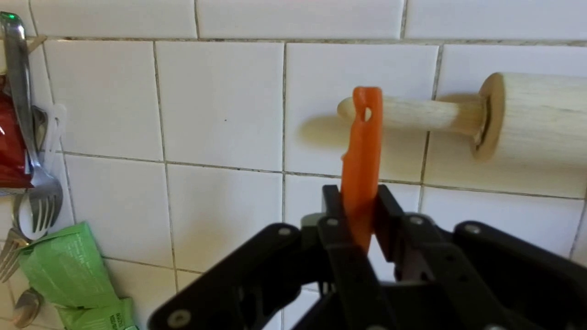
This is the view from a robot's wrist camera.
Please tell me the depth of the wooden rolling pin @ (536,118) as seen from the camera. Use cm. That's 18.1 centimetres.
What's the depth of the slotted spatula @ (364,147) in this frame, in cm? 15.3 centimetres or so.
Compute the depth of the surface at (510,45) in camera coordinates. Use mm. It's 225 millimetres away.
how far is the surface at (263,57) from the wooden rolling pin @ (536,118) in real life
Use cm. 18.4 centimetres or so.
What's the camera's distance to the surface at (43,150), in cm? Close to 33.2 centimetres.
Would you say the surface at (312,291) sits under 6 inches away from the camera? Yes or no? no
